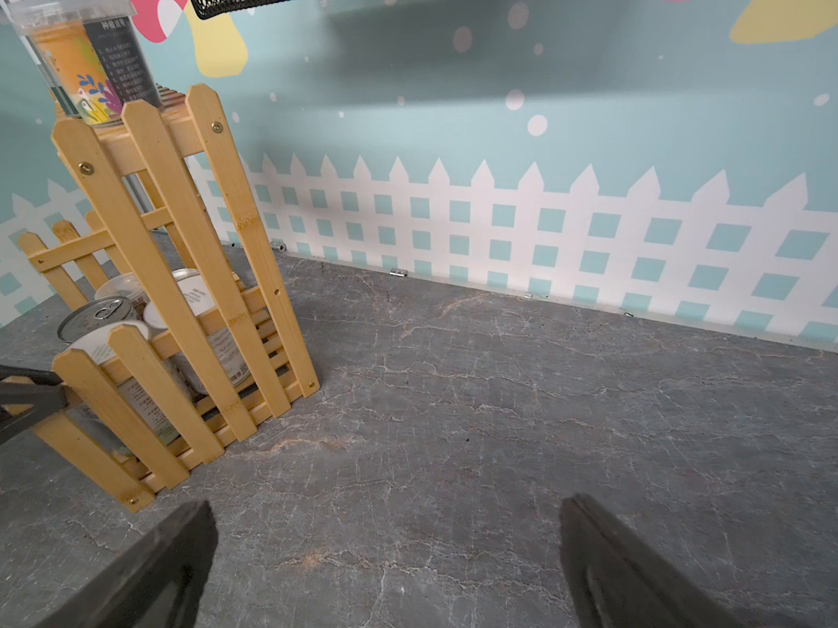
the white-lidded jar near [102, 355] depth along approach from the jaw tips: 19cm.
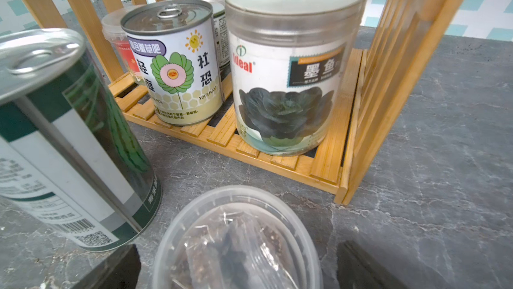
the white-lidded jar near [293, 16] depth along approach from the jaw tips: 6cm.
